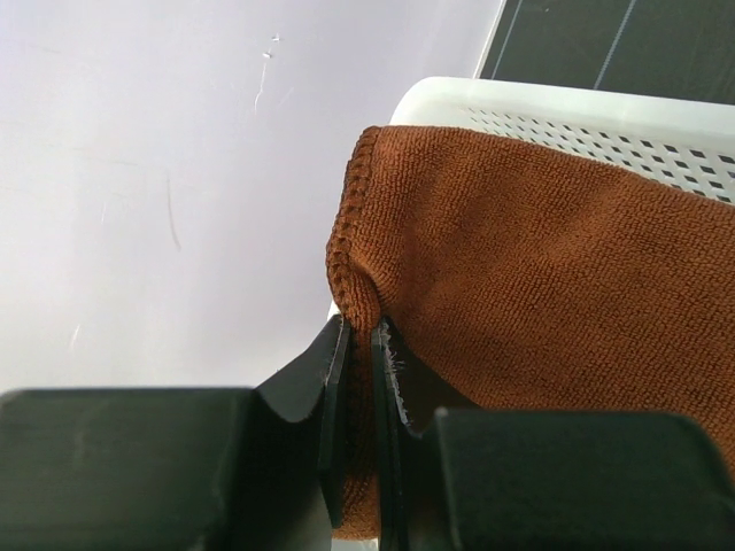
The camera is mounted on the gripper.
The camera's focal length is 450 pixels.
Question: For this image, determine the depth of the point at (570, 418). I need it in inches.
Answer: 1.3 inches.

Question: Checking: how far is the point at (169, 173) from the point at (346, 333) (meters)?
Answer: 0.319 meters.

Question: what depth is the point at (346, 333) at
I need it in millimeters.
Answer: 124 millimeters.

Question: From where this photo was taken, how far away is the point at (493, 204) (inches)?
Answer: 5.4 inches.

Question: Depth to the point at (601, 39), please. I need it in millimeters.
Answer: 299 millimeters.

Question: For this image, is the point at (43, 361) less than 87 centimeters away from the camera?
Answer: Yes.

